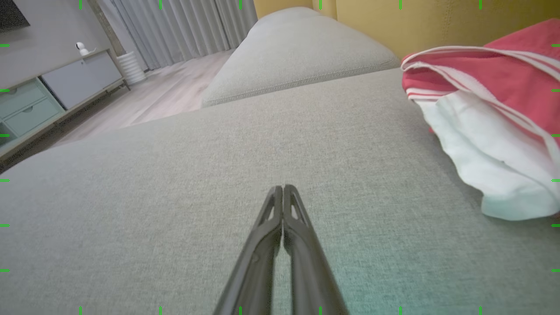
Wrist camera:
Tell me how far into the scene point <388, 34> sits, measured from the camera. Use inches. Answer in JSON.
{"answer_in": 24.3}
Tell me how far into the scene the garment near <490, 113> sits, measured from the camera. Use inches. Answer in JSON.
{"answer_in": 5.9}
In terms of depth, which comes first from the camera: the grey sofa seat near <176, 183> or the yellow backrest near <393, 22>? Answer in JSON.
{"answer": "grey sofa seat"}
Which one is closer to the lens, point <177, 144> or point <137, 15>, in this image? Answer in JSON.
{"answer": "point <177, 144>"}
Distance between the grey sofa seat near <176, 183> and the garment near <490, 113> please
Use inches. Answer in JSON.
{"answer_in": 10.8}
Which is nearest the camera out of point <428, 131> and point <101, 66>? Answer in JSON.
{"answer": "point <428, 131>"}
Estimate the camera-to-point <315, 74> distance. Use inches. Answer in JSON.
{"answer_in": 20.9}
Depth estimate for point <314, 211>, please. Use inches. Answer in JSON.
{"answer_in": 6.4}
